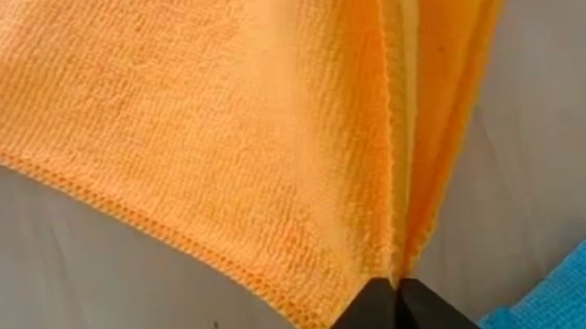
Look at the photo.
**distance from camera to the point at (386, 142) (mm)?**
133 mm

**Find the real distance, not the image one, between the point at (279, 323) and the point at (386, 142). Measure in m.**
0.068 m

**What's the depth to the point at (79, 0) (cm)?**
17.2 cm

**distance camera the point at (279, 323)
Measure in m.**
0.158 m

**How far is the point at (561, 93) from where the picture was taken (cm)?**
17.1 cm

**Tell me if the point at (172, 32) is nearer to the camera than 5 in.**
no

